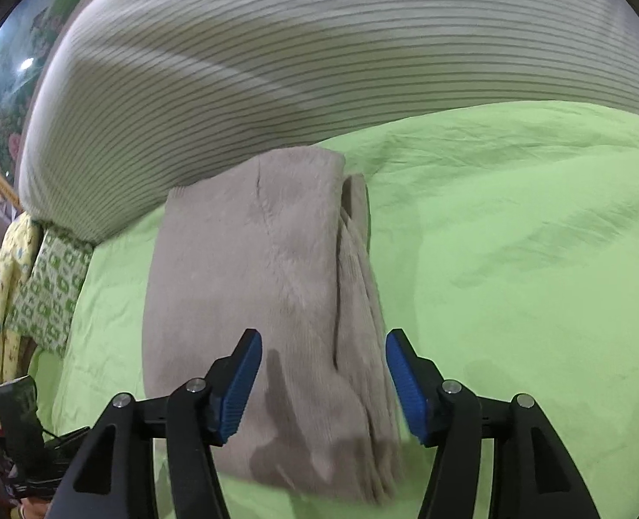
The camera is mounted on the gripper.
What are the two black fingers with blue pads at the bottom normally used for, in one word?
gripping
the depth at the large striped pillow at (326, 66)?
191 millimetres
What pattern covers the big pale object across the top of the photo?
thin parallel stripes
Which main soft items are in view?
striped pillow, folded taupe knit, green sheet, small patterned cushion
